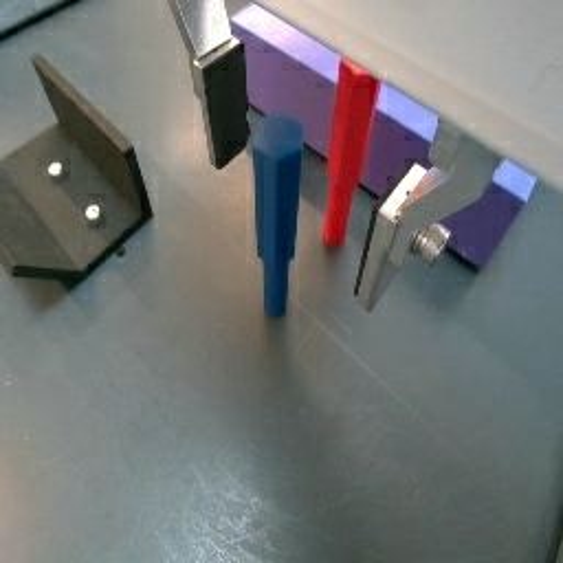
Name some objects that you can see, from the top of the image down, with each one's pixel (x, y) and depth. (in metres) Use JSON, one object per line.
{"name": "purple rectangular block", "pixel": [289, 71], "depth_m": 0.256}
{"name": "black angle bracket", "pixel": [71, 196], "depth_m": 0.250}

